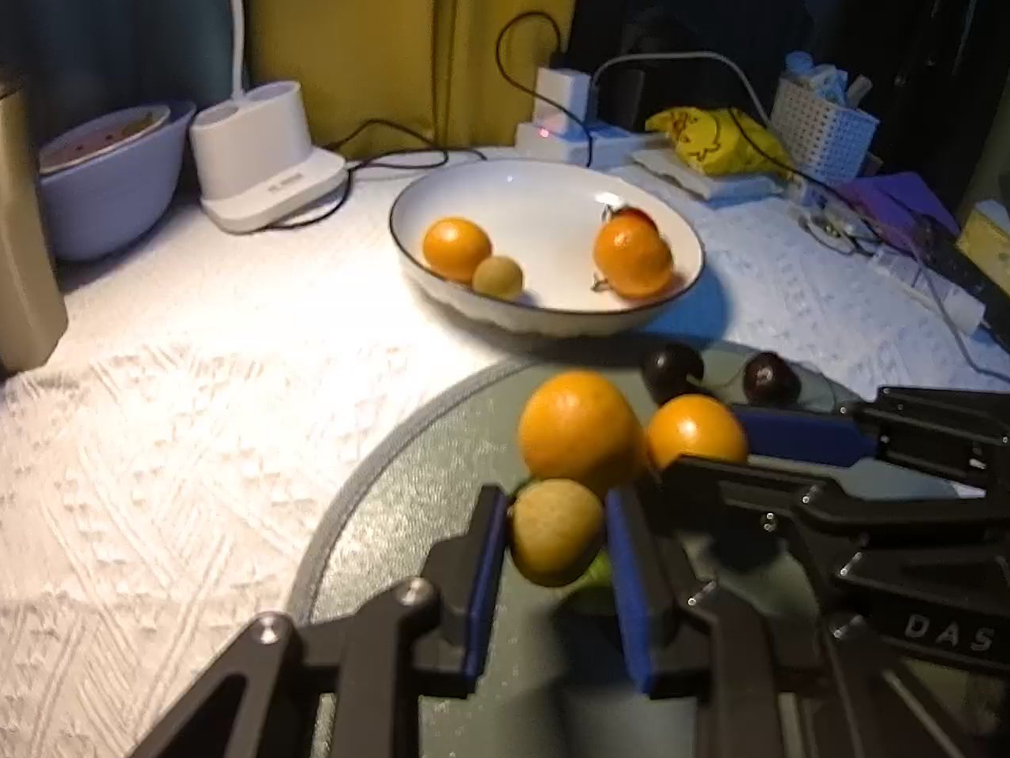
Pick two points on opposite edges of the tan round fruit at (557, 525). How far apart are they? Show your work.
Real span ≈ 2.7 cm
Edges: (557, 480), (557, 587)
Span in the image = 587 - 480 = 107 px
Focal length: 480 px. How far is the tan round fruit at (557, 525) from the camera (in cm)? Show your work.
Distance = focal length × real span / span in the image = 480 × 2.7 / 107 = 12.1 cm
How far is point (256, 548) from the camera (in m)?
0.134
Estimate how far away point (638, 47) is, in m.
0.449
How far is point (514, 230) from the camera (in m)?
0.290
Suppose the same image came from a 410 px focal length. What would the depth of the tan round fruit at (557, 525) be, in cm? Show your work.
Distance = focal length × real span / span in the image = 410 × 2.7 / 107 = 10.3 cm
